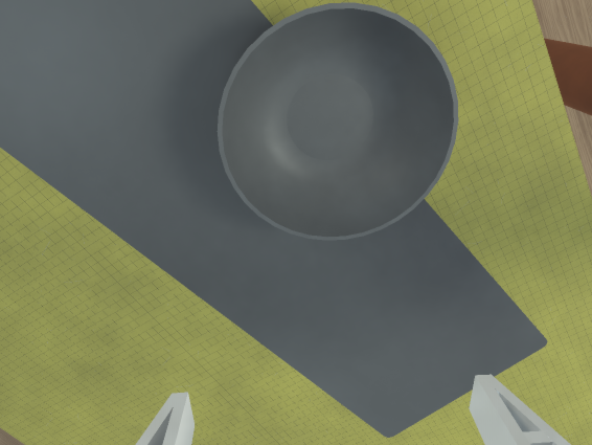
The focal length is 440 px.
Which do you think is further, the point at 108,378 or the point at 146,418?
the point at 146,418

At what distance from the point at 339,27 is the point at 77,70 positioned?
0.179 metres

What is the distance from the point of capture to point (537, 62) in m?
0.316

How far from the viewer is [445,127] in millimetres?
293

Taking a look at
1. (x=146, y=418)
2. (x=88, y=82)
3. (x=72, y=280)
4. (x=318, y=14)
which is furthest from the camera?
(x=146, y=418)

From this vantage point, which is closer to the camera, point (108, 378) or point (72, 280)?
point (72, 280)

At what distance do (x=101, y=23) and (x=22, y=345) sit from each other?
30.4 centimetres

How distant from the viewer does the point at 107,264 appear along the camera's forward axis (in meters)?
0.375

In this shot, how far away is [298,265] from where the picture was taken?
1.265ft

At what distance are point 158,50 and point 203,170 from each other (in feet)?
0.293

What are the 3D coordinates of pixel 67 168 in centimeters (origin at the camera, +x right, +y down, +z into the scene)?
(-17.4, -4.1, 33.2)

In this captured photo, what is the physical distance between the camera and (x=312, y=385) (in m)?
0.457

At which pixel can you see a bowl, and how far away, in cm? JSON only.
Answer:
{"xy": [338, 121], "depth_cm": 32.4}

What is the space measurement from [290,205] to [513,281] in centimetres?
22.8

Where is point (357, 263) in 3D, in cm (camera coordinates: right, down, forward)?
(5.4, 3.6, 38.8)

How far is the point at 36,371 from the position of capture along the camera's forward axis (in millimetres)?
427

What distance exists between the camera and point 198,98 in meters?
0.314

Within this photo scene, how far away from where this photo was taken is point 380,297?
1.336 feet
